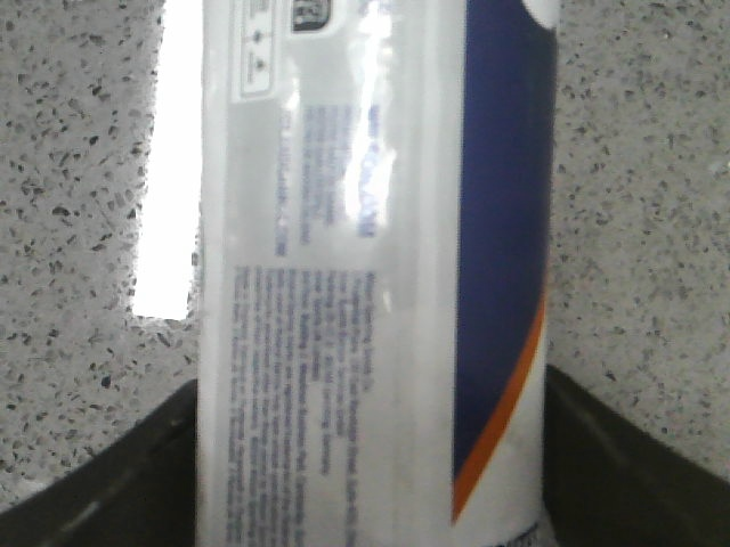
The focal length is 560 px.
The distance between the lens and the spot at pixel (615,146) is fifteen centimetres.
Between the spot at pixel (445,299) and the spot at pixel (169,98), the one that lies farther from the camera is the spot at pixel (169,98).
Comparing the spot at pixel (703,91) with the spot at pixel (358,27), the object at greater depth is the spot at pixel (703,91).
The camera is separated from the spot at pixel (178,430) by nine centimetres.
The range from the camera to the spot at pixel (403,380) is eight centimetres.
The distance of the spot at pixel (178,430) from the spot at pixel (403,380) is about four centimetres.
